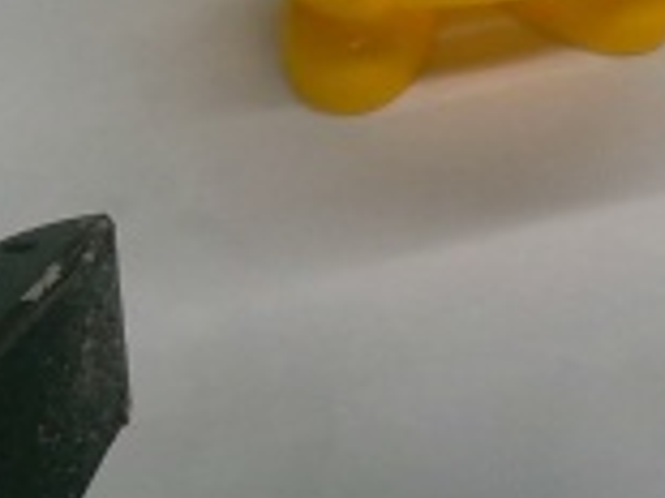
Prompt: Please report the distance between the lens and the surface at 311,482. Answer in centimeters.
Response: 14.4 cm

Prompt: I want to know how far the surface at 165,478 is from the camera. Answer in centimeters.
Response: 14.6 cm

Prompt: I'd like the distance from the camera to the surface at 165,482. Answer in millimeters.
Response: 145 mm

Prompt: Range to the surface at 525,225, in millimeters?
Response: 169 mm

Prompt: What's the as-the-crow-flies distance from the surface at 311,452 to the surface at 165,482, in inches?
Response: 0.9 in

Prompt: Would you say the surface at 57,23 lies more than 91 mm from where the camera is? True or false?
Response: true

